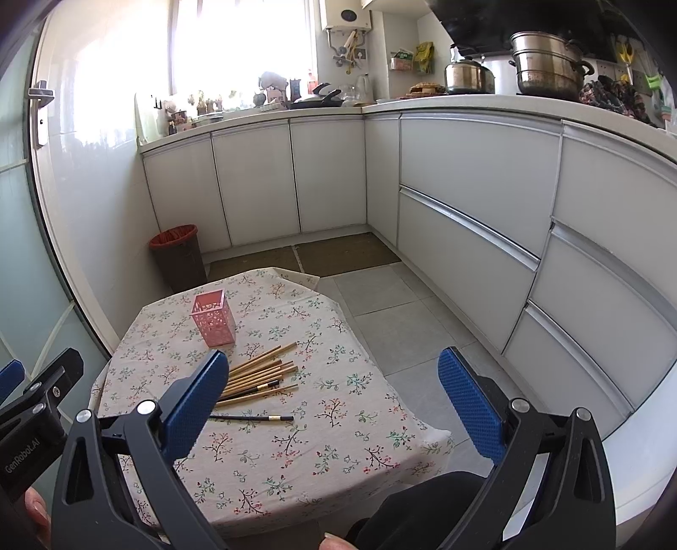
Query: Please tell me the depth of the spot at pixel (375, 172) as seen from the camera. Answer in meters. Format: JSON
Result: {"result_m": 1.27}
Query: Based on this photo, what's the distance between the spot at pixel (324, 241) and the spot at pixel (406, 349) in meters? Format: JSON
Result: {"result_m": 0.90}
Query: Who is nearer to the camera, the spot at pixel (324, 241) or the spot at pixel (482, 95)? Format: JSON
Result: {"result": "spot at pixel (482, 95)"}
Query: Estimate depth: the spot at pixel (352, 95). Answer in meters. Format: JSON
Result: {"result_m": 1.39}
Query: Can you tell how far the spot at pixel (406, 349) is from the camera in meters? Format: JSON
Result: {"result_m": 0.82}
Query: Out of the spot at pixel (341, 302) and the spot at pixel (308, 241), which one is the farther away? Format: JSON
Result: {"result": "spot at pixel (308, 241)"}
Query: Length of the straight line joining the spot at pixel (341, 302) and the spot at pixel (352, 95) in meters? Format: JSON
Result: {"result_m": 1.33}
